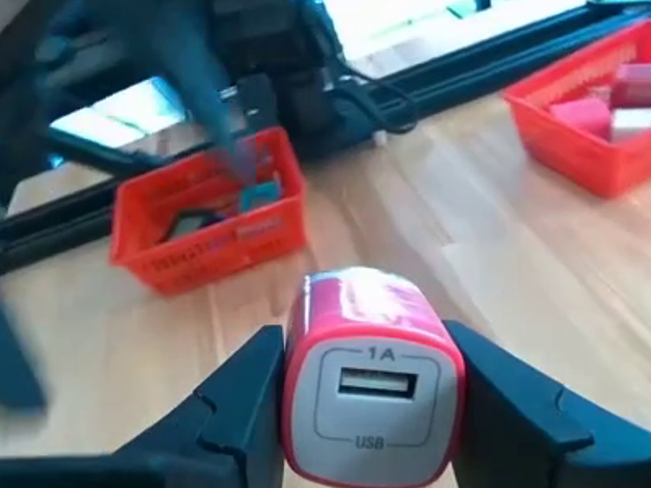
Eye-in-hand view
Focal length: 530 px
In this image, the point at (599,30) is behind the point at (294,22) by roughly 10.8 cm.
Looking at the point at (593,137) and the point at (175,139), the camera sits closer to the point at (593,137).
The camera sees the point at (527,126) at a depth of 41.3 cm.
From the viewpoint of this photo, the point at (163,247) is 38.8 cm away.
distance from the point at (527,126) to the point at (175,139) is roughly 39.4 cm
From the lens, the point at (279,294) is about 39.9 cm away.
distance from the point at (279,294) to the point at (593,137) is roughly 24.3 cm
